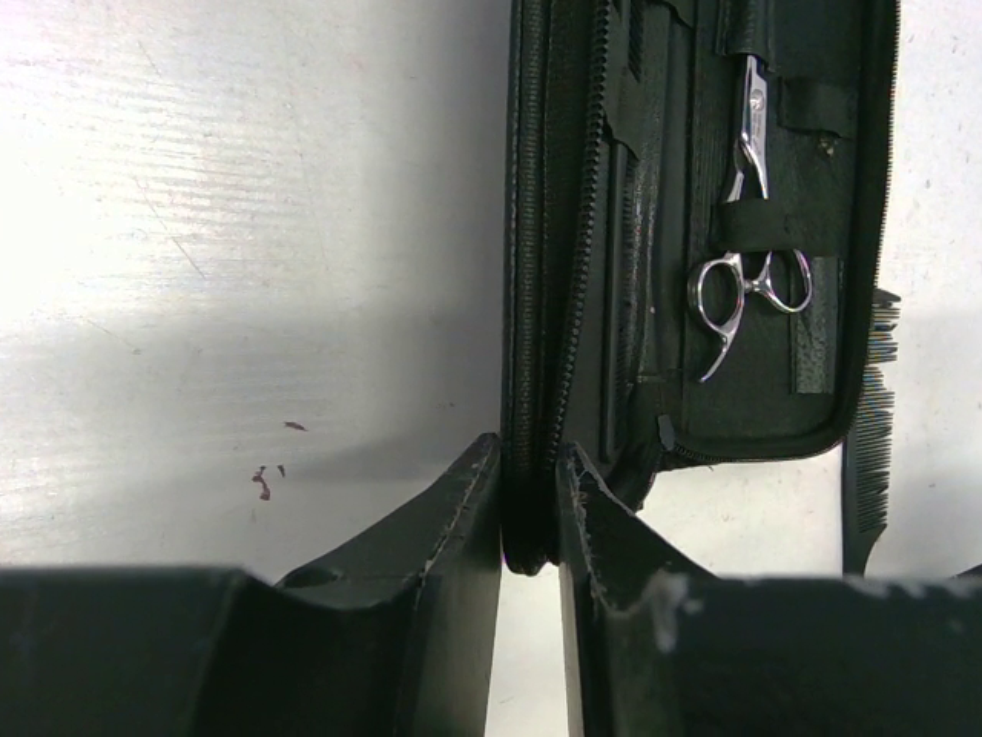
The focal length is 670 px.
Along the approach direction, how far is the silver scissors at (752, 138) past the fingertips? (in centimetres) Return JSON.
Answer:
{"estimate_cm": 12.5}
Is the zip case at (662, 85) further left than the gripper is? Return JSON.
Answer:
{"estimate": false}
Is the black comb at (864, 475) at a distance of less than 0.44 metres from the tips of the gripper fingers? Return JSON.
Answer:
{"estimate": true}
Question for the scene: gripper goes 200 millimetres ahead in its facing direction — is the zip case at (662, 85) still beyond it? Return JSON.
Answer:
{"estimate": false}
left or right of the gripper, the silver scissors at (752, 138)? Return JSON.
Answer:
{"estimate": "right"}
